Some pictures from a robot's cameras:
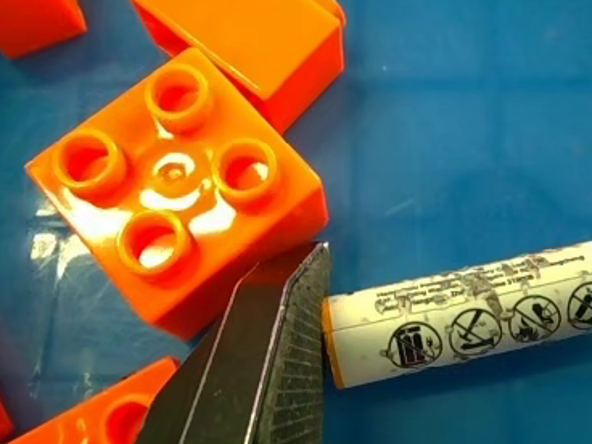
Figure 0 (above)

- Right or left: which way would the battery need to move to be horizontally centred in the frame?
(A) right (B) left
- B
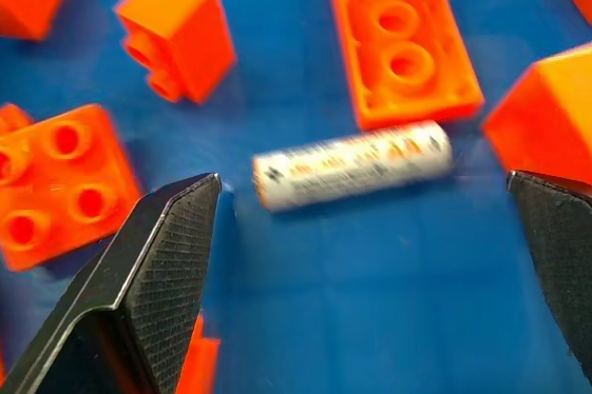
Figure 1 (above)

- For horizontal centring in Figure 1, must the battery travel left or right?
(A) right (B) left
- B
